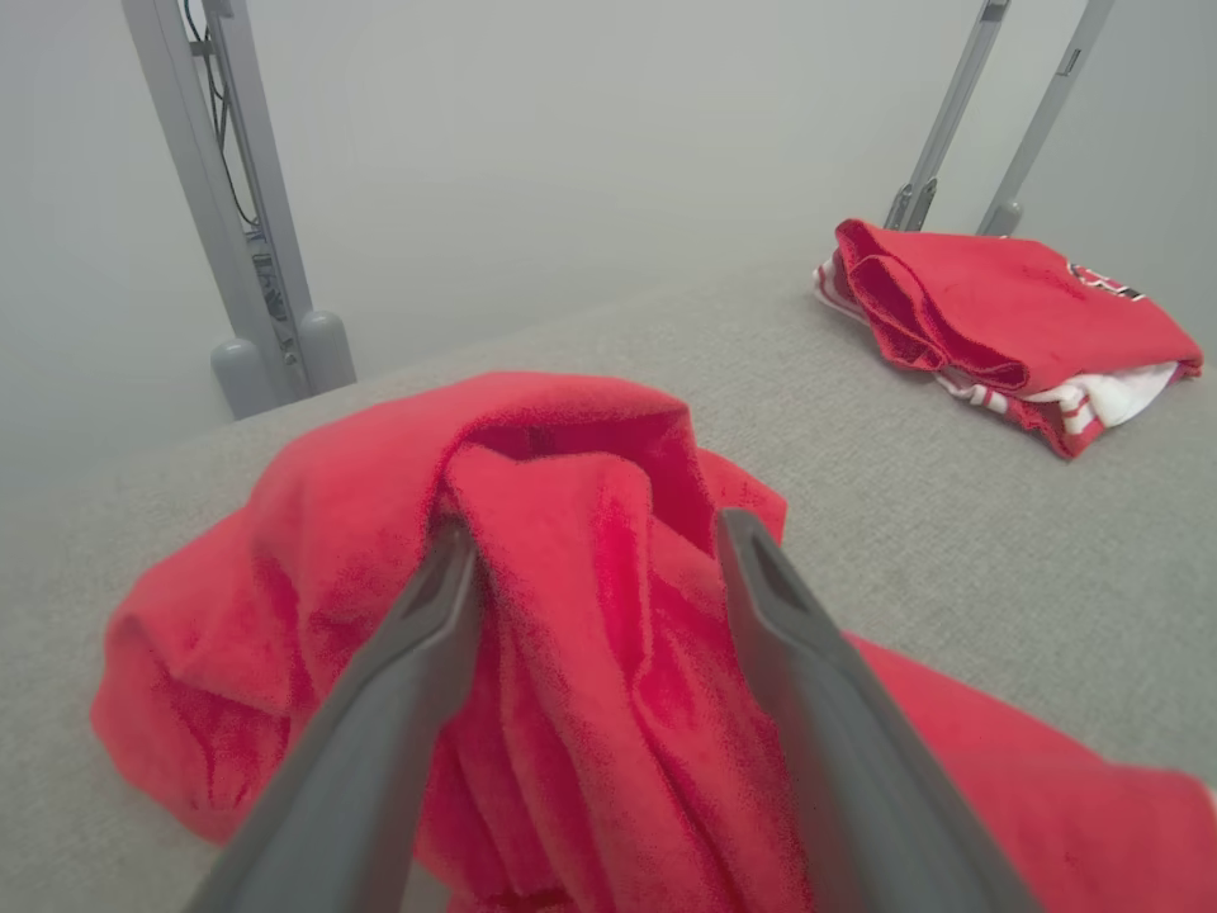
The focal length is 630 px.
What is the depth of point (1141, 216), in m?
0.831
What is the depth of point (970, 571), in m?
0.236
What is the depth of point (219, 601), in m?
0.123
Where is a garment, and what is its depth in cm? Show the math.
Pixel: (1041, 340)
Edge pixels: (837, 230), (1151, 401)
Apparent size = √((1151 - 837)² + (401 - 230)²) = 358 px
Physical size ≈ 19.4 cm
Distance = focal length · physical size / apparent size = 630 · 19.4 / 358 = 34.1 cm
